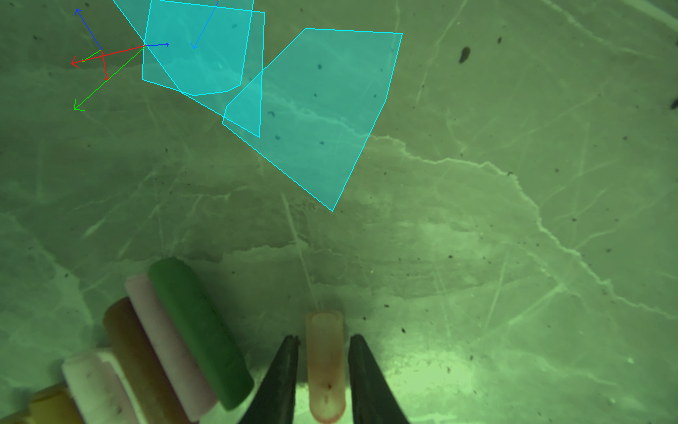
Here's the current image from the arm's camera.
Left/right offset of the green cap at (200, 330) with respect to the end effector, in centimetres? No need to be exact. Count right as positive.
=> -5
